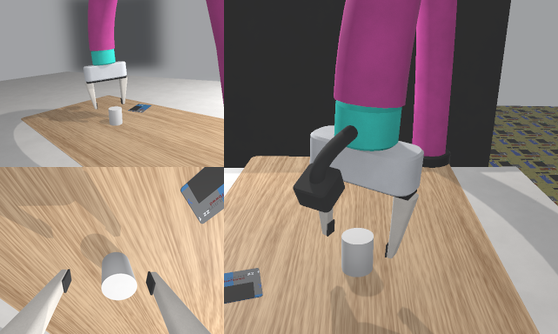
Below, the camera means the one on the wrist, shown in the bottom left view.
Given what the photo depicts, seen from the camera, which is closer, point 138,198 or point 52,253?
point 138,198

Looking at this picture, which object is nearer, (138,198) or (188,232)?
(138,198)

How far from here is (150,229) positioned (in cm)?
14.5

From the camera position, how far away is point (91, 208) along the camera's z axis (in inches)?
5.12

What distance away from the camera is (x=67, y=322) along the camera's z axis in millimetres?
219

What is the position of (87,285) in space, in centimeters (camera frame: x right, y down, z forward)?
(-3.7, 5.2, 18.1)

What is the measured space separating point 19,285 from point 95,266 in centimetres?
11.5

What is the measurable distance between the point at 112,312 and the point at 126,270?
0.13m

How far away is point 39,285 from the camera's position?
0.18 m

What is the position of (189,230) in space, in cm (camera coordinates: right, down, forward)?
(9.6, -2.5, 15.0)

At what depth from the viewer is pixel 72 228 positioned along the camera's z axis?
0.14 m

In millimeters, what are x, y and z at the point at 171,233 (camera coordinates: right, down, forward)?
(73, -21, 150)

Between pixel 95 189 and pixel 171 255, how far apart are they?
0.13 meters

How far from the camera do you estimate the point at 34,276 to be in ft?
0.55

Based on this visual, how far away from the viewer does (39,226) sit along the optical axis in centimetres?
13.6

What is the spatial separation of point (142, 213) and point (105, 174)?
0.186 ft

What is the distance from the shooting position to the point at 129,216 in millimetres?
137

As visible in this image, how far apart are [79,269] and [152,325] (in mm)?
187

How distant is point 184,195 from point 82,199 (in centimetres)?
11.0

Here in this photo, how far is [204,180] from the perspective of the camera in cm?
12.4
